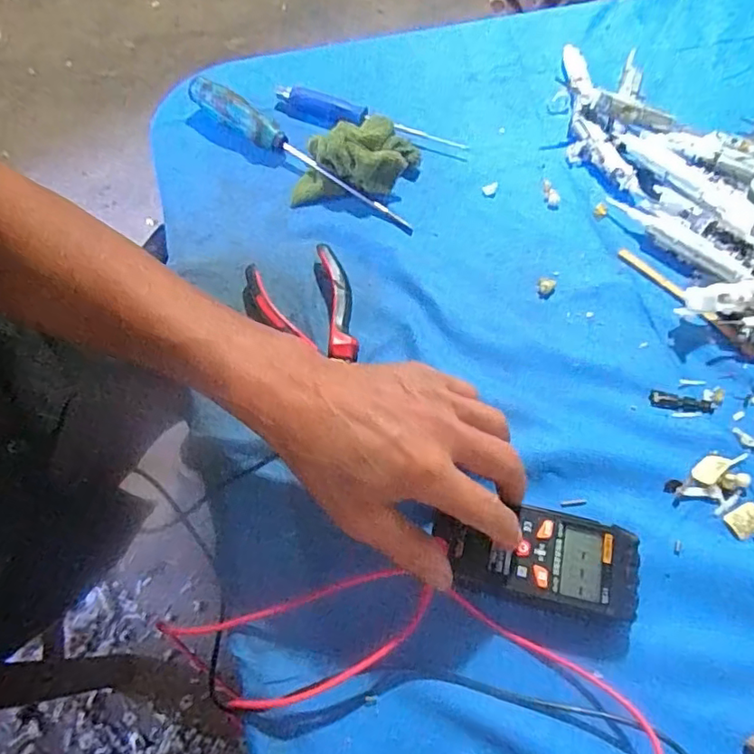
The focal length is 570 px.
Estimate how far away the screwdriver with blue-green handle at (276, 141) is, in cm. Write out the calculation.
Edge pixels: (190, 81), (412, 230)
Physical size parallel to the image plane ≈ 23.8 cm
Size in pixels = √((412 - 190)² + (230 - 81)²) = 267 px
Depth = focal length · physical size / size in pixels = 570 · 23.8 / 267 = 50.8 cm
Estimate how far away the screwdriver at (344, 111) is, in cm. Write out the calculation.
Edge pixels: (278, 88), (466, 150)
Physical size parallel to the image plane ≈ 18.7 cm
Size in pixels = √((466 - 278)² + (150 - 88)²) = 198 px
Depth = focal length · physical size / size in pixels = 570 · 18.7 / 198 = 53.8 cm
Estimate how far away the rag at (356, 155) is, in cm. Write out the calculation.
Edge pixels: (307, 154), (420, 155)
Physical size parallel to the image plane ≈ 10.1 cm
Size in pixels = √((420 - 307)² + (155 - 154)²) = 113 px
Depth = focal length · physical size / size in pixels = 570 · 10.1 / 113 = 50.9 cm
